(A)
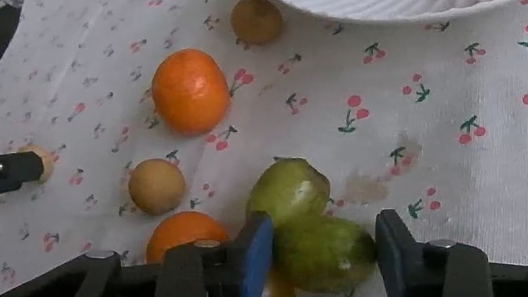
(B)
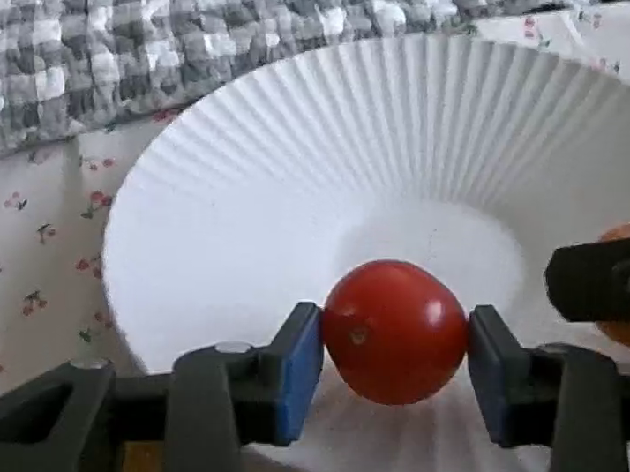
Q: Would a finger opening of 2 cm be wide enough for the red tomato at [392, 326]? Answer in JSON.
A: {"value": false}
